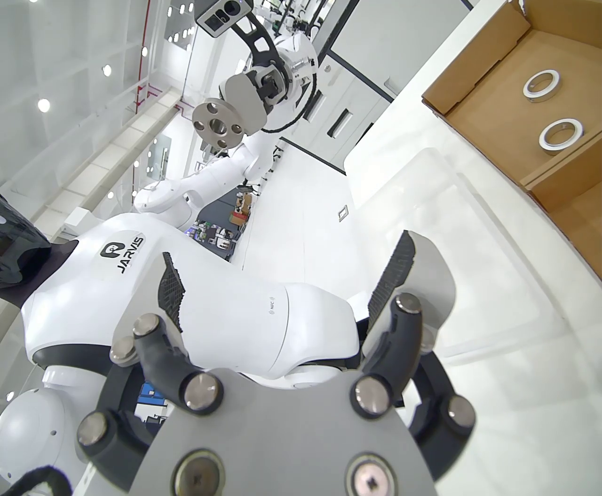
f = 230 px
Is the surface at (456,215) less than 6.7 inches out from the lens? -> No.
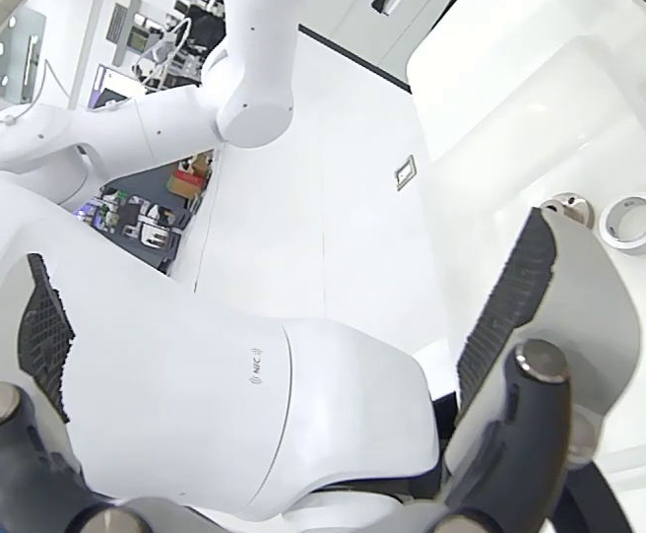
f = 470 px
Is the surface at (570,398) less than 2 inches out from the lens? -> No.
